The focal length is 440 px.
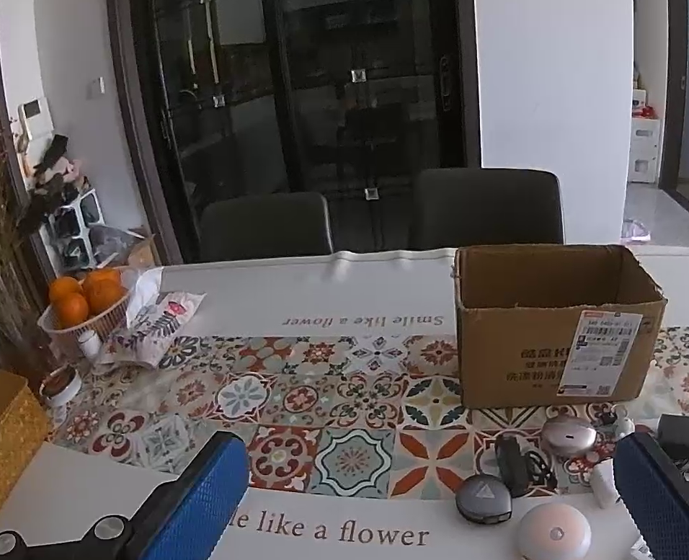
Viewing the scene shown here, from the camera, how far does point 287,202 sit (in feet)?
3.449

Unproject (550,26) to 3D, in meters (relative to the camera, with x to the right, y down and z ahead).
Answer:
(0.690, -0.943, 1.291)

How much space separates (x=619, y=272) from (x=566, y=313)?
18.2cm

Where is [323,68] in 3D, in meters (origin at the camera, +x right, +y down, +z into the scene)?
(-0.115, -0.866, 1.679)

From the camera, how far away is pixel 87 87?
1.799m

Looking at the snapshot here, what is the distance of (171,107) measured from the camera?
76.59 inches

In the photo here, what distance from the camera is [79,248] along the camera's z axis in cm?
199.8

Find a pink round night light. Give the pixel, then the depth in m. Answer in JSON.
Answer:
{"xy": [553, 535], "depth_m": 0.315}

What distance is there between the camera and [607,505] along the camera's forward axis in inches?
13.64

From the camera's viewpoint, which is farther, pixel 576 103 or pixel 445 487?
pixel 576 103

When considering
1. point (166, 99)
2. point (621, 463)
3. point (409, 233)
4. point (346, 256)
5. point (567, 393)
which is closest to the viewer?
point (621, 463)

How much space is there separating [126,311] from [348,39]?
1.393m

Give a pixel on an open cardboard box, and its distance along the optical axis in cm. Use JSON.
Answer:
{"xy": [556, 324], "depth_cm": 42.5}

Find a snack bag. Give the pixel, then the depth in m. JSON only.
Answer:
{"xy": [159, 321], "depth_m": 0.753}

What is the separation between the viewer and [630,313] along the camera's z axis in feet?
1.310

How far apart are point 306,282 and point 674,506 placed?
840 mm

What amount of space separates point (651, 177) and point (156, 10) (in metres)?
3.952

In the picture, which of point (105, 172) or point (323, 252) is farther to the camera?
point (105, 172)

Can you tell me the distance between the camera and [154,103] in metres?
1.907

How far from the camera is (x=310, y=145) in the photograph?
185.3 centimetres

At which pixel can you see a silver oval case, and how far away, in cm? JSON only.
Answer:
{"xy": [570, 436], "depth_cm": 41.3}

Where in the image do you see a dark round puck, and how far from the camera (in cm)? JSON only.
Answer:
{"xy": [483, 499], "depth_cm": 37.6}
